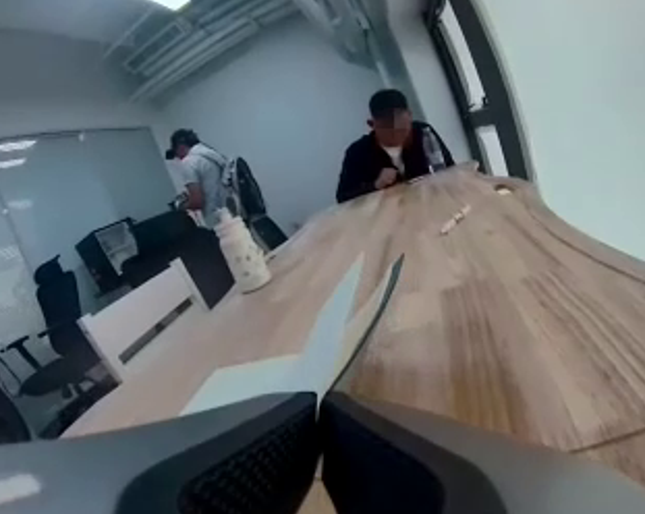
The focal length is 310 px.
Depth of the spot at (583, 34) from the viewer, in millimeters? 562 millimeters
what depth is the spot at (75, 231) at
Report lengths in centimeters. 254.7 centimeters
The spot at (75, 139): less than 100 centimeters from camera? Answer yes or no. no
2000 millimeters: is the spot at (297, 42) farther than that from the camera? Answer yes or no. yes
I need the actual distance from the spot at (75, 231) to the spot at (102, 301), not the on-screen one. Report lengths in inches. 28.8 inches
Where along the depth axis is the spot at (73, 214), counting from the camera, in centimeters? 255.1 centimeters
